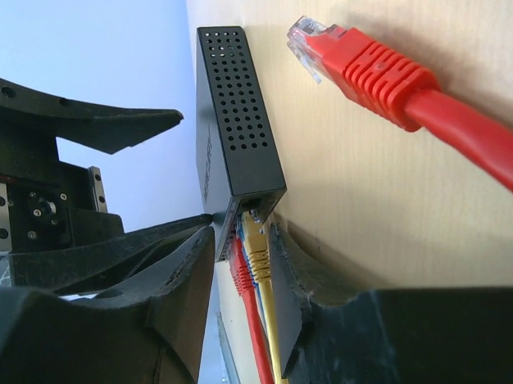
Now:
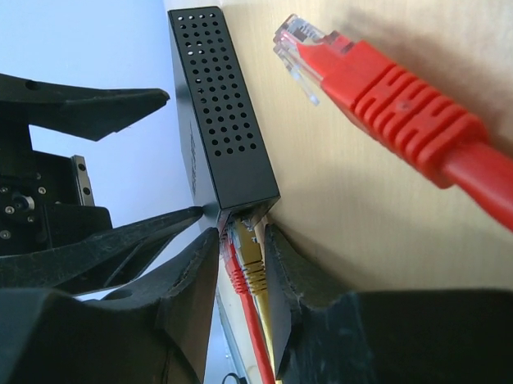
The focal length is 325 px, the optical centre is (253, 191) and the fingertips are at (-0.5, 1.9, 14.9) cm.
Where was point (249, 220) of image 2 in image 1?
[257, 214]
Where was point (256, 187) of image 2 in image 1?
[266, 178]
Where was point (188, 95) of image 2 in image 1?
[210, 101]
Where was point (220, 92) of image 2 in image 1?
[238, 97]
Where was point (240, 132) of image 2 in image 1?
[254, 131]
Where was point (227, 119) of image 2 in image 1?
[243, 120]
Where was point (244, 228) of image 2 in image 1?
[252, 220]
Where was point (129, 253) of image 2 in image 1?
[146, 253]
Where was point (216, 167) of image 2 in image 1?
[231, 159]
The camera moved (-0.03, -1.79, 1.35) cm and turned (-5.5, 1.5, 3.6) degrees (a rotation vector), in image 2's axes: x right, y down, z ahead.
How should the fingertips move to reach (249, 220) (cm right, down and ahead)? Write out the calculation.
Same point in image 1: (257, 214)
Lens distortion: small
Without the rotation = (257, 214) rotated by (5.5, -1.5, -3.6) degrees = (249, 183)
Disparity in y = 183 - 220 = -37 px
Pixels from centre = 183 - 191 = -8 px
Depth = (focal length · move down - pixels from centre · move ahead) / disparity = (325 · (-1.79) - (-8) · 1.35) / (-37) = (-581.75 - (-10.8)) / (-37) = -570.95 / (-37) = 15.4 cm
Right of the camera = (x - centre x) · depth / focal length = (249 - 253) · 15.4 / 325 = -0.2 cm
Down from the camera = (y - centre y) · depth / focal length = (220 - 191) · 15.4 / 325 = 1.4 cm
From the fingertips = (right, down, depth) - fingertips = (-0.2, 1.4, 15.4) - (-0.5, 1.9, 14.9) = (0.3, -0.5, 0.5) cm
Between the fingers? maybe
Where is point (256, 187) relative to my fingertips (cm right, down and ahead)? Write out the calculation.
Same point in image 1: (266, 178)
Lens distortion: small
Without the rotation = (266, 178) rotated by (5.5, -1.5, -3.6) degrees = (256, 146)
Disparity in y = 146 - 187 = -41 px
Pixels from centre = 146 - 191 = -45 px
Depth = (focal length · move down - pixels from centre · move ahead) / disparity = (325 · (-1.79) - (-45) · 1.35) / (-41) = (-581.75 - (-60.75)) / (-41) = -521 / (-41) = 12.7 cm
Right of the camera = (x - centre x) · depth / focal length = (256 - 253) · 12.7 / 325 = 0.1 cm
Down from the camera = (y - centre y) · depth / focal length = (187 - 191) · 12.7 / 325 = -0.2 cm
From the fingertips = (right, down, depth) - fingertips = (0.1, -0.2, 12.7) - (-0.5, 1.9, 14.9) = (0.6, -2.1, -2.2) cm
Between the fingers? no
